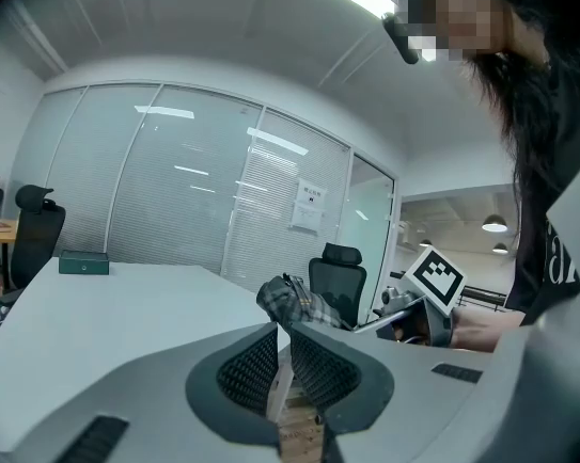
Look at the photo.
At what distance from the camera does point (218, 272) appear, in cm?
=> The depth is 126.5 centimeters.
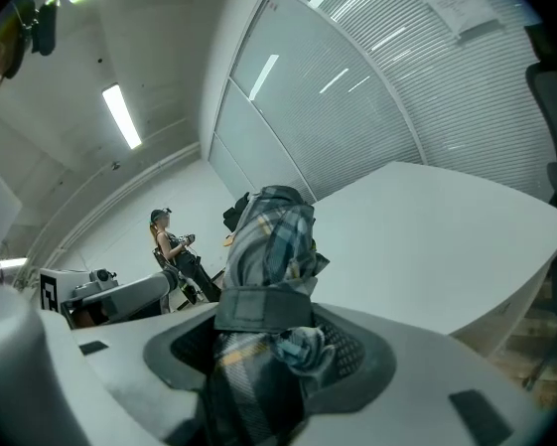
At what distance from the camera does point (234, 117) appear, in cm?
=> The depth is 165.4 centimeters.
